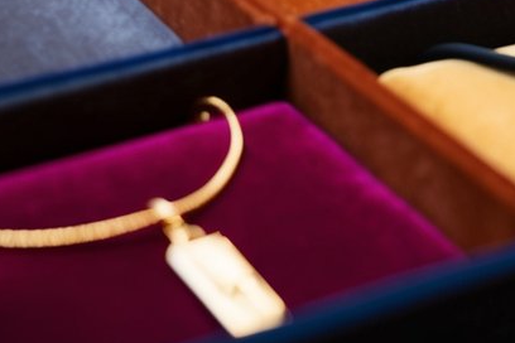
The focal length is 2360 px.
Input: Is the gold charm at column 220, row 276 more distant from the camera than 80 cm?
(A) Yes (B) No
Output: (B)
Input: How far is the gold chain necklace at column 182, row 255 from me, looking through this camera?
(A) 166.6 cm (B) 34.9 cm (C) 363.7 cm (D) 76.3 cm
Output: (B)
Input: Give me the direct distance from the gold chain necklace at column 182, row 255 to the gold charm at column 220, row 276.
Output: 0.8 cm.
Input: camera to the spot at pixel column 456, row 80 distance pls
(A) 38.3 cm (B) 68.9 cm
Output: (A)
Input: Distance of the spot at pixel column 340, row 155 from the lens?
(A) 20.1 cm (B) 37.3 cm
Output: (B)
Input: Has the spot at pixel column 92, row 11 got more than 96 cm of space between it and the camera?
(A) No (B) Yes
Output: (A)
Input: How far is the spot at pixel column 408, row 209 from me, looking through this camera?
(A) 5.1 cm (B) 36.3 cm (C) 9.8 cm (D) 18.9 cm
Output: (B)
